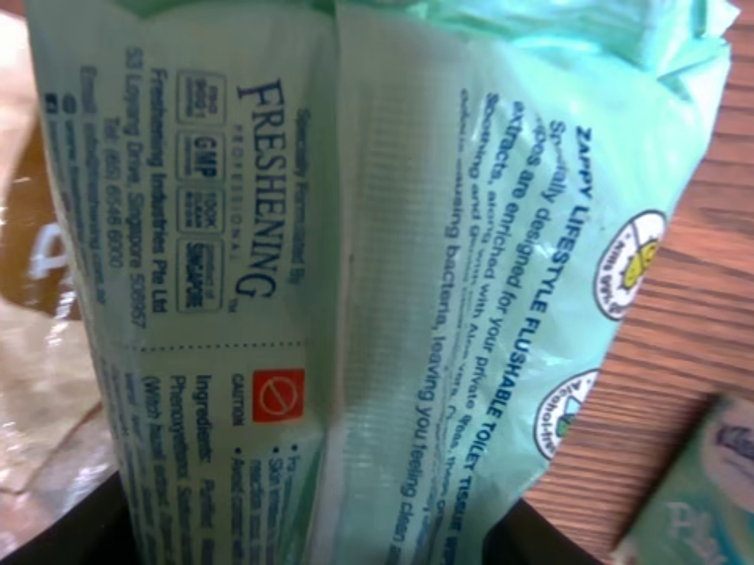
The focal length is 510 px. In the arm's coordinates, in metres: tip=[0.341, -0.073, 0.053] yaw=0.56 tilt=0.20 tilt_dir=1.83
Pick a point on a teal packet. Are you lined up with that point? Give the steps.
Teal packet: pixel (721, 517)
Going straight down, the gripper lands at: (291, 342)
Gap right in the image ≈ 0.124 m
Gap up in the image ≈ -0.045 m
Image right, in the arm's axes = (cos(yaw), sin(yaw)) = (cos(0.56), sin(0.56)) = (0.847, 0.531)
Image up, in the arm's axes = (-sin(yaw), cos(yaw)) = (-0.531, 0.847)
Move = gap right × image right + gap up × image up = 0.124 × (0.847, 0.531) + (-0.045) × (-0.531, 0.847) = (0.129, 0.028) m
New position = tip + move = (0.341, -0.073) + (0.129, 0.028) = (0.470, -0.045) m
Distance to move = √(0.129² + 0.028²) = 0.132 m
Lined up (within 0.02 m)? 0.132 ≥ 0.02, so no
